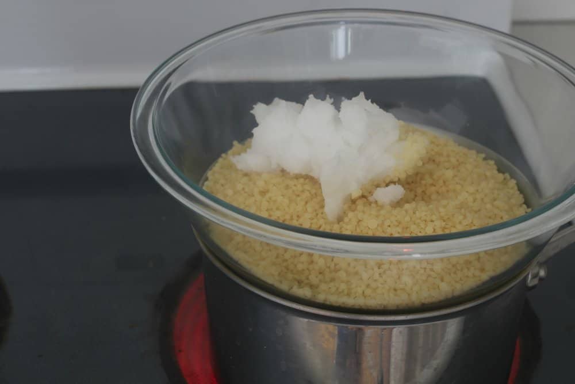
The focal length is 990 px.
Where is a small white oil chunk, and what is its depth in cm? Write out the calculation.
Location: (388, 194)
Endpoints: (369, 198), (405, 190)
Span in the image = √((405 − 369)² + (198 − 190)²) = 37 px
Real span ≈ 1.9 cm
Depth = focal length × real span ÷ span in the image = 990 × 1.9 ÷ 37 = 50.8 cm
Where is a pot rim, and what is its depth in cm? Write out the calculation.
Location: (359, 315)
Endpoints: (207, 257), (520, 282)
Span in the image = √((520 − 207)² + (282 − 257)²) = 314 px
Real span ≈ 15.9 cm
Depth = focal length × real span ÷ span in the image = 990 × 15.9 ÷ 314 = 50.1 cm
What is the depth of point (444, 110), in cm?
66.3
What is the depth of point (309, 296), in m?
0.50
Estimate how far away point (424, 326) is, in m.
0.50
